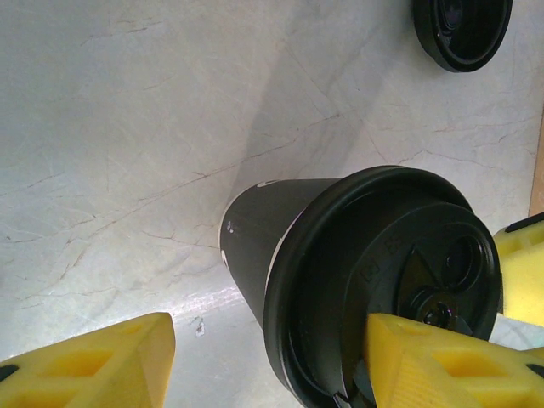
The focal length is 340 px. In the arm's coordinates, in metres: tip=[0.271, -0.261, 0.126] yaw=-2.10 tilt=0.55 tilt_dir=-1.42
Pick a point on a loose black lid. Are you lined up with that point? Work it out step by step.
Loose black lid: at (463, 30)
Spot straight below the gripper: (257, 318)
Offset right in the picture ≈ 0.202 m
Offset up in the picture ≈ 0.144 m
Picture right, in the arm's axes = (cos(yaw), sin(yaw)) = (cos(-2.10), sin(-2.10)) = (-0.505, -0.863)
Picture up, in the arm's axes = (-sin(yaw), cos(yaw)) = (0.863, -0.505)
Move = offset right × picture right + offset up × picture up = 0.202 × (-0.505, -0.863) + 0.144 × (0.863, -0.505) = (0.022, -0.247) m
Goal = tip + move = (0.271, -0.261) + (0.022, -0.247) = (0.293, -0.508) m
Distance to move = √(0.022² + (-0.247)²) = 0.248 m
Lined up (within 0.02 m)? 0.248 ≥ 0.02, so no
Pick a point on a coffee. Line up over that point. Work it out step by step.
Coffee: at (340, 255)
Spot straight below the gripper: (257, 318)
Offset right in the picture ≈ 0.020 m
Offset up in the picture ≈ 0.020 m
Picture right, in the arm's axes = (cos(yaw), sin(yaw)) = (cos(-2.10), sin(-2.10)) = (-0.505, -0.863)
Picture up, in the arm's axes = (-sin(yaw), cos(yaw)) = (0.863, -0.505)
Move = offset right × picture right + offset up × picture up = 0.020 × (-0.505, -0.863) + 0.020 × (0.863, -0.505) = (0.007, -0.027) m
Goal = tip + move = (0.271, -0.261) + (0.007, -0.027) = (0.278, -0.288) m
Distance to move = √(0.007² + (-0.027)²) = 0.028 m
Already lined up (within 0.02 m)? 0.028 ≥ 0.02, so no
